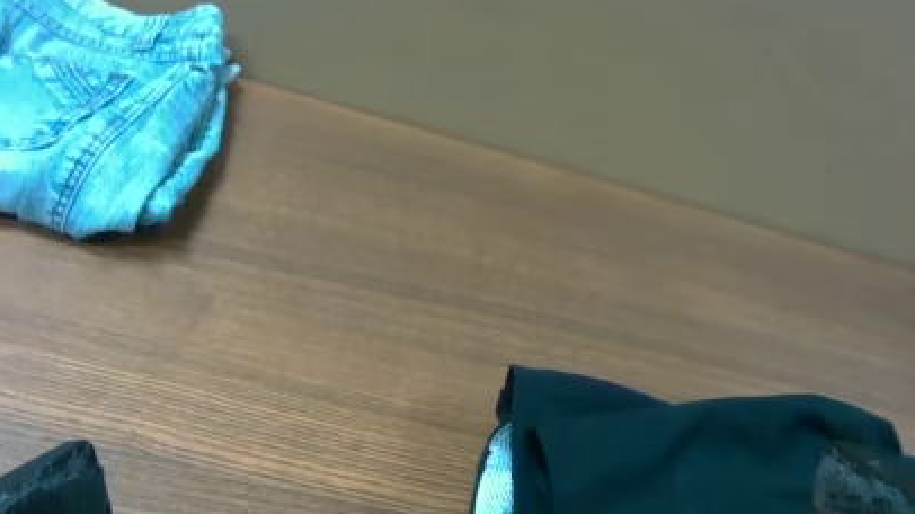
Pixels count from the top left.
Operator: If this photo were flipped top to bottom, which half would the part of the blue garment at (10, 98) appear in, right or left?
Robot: left
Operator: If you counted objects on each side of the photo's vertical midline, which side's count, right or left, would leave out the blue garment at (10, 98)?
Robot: right
